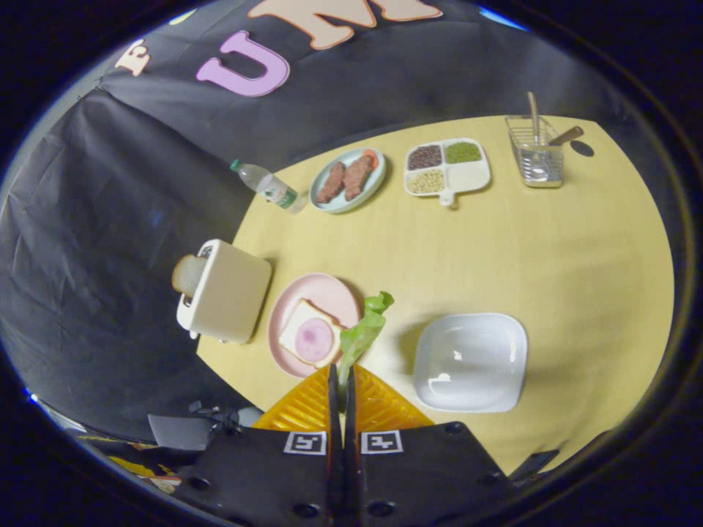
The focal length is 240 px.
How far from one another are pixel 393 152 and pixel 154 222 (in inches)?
34.74

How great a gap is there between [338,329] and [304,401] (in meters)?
0.265

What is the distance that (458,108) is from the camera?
466 millimetres

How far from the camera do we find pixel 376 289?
1.240ft

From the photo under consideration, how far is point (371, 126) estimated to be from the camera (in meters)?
0.635

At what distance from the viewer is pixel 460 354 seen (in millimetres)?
255

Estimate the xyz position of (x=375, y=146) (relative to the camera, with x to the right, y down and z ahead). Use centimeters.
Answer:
(6.5, -36.5, 57.6)

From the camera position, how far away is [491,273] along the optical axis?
0.944 feet

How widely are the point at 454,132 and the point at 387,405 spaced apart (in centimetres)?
59.8

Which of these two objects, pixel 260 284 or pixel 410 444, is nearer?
pixel 410 444

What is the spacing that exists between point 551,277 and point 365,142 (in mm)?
610

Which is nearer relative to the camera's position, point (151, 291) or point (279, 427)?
point (279, 427)

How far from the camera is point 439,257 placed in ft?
1.127

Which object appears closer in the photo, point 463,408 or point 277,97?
point 463,408

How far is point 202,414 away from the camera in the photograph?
2.129 feet

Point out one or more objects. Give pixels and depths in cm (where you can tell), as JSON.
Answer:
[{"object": "wire utensil holder", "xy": [535, 151]}, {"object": "white square tray", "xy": [470, 361], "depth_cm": 24.4}, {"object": "leafy greens", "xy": [363, 330]}, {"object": "pink plate", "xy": [329, 292], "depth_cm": 41.2}, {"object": "yellow table", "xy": [530, 249], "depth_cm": 26.6}, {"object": "water bottle", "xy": [267, 186]}]

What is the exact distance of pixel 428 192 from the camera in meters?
0.385

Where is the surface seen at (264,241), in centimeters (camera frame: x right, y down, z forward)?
(-24.4, -7.2, 64.5)
